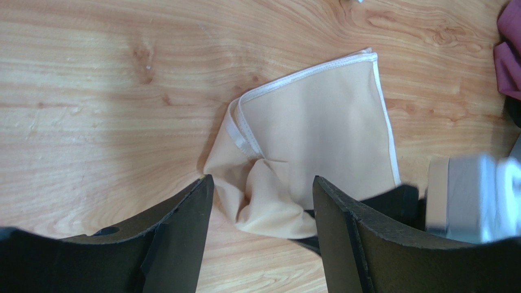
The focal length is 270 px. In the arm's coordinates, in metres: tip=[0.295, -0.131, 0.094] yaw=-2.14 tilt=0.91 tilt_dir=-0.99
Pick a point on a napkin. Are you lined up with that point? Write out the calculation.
Napkin: at (318, 134)
Going straight down, the gripper lands at: (217, 165)
Gap right in the image ≈ 0.109 m
Gap up in the image ≈ 0.026 m
Image right, in the arm's axes = (cos(yaw), sin(yaw)) = (cos(-2.14), sin(-2.14)) = (-0.539, -0.842)
Image up, in the arm's axes = (-sin(yaw), cos(yaw)) = (0.842, -0.539)
Move = gap right · image right + gap up · image up = 0.109 · (-0.539, -0.842) + 0.026 · (0.842, -0.539) = (-0.037, -0.106) m
Goal = tip + move = (0.295, -0.131) + (-0.037, -0.106) = (0.258, -0.237) m
Distance to move = √((-0.037)² + (-0.106)²) = 0.112 m
Lined up (within 0.02 m)? 0.112 ≥ 0.02, so no
